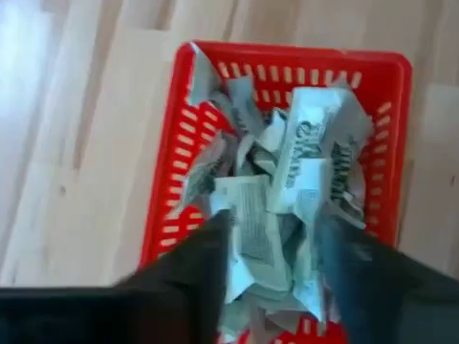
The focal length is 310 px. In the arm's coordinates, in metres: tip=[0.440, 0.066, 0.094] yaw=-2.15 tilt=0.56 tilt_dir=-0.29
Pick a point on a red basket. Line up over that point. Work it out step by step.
Red basket: pixel (284, 67)
Spot straight below the gripper: (285, 229)
Error right in the image ≈ 0.001 m
Error up in the image ≈ 0.079 m
Image right, in the arm's axes = (cos(yaw), sin(yaw)) = (cos(-2.15), sin(-2.15)) = (-0.547, -0.837)
Image up, in the arm's axes = (-sin(yaw), cos(yaw)) = (0.837, -0.547)
Move = error right * image right + error up * image up = 0.001 * (-0.547, -0.837) + 0.079 * (0.837, -0.547) = (0.066, -0.044) m
Target = tip + move = (0.440, 0.066) + (0.066, -0.044) = (0.506, 0.022) m
Length of the move = sqrt(0.066^2 + (-0.044)^2) = 0.079 m
Lined up to begin with (within 0.02 m)? 0.079 >= 0.02, so no
